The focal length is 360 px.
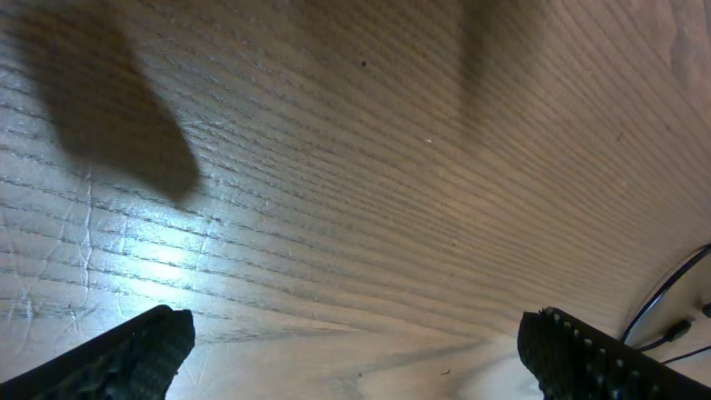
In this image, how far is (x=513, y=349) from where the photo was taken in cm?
26.3

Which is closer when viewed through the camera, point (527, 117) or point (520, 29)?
point (520, 29)

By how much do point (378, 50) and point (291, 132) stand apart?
38 millimetres

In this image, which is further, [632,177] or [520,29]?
[632,177]

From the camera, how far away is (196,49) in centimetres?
9.4

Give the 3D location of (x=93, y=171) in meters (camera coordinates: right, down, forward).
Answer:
(-0.073, -0.008, 0.099)

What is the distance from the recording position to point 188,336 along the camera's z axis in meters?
0.139

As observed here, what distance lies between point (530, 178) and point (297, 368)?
0.146m

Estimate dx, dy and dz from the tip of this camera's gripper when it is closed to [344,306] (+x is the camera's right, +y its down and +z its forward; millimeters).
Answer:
(-5, 15, 72)

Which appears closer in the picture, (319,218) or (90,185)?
(90,185)

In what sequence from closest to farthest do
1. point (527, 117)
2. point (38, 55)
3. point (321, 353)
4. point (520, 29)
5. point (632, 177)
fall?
point (38, 55) < point (520, 29) < point (527, 117) < point (321, 353) < point (632, 177)

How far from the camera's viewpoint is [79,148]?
0.095 m

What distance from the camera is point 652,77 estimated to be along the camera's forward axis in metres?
0.171

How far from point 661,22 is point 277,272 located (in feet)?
0.641

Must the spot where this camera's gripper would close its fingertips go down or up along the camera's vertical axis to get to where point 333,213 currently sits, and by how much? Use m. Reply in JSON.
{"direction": "up", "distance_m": 0.029}

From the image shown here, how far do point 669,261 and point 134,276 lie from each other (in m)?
0.376

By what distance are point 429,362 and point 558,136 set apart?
0.494ft

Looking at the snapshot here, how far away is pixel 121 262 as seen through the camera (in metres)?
0.115

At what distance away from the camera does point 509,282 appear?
0.702 ft

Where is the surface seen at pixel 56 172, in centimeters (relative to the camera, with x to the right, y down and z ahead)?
(-8.1, -0.7, 9.6)

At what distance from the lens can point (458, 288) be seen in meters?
0.196

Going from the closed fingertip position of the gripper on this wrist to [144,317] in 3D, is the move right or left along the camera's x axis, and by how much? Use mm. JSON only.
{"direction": "left", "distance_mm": 48}

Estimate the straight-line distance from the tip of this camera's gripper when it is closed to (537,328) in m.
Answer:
0.048

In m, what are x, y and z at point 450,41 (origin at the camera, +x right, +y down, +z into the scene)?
(0.031, -0.054, 0.121)

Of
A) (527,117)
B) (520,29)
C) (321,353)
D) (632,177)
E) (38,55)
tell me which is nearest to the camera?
(38,55)

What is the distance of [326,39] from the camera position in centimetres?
10.6
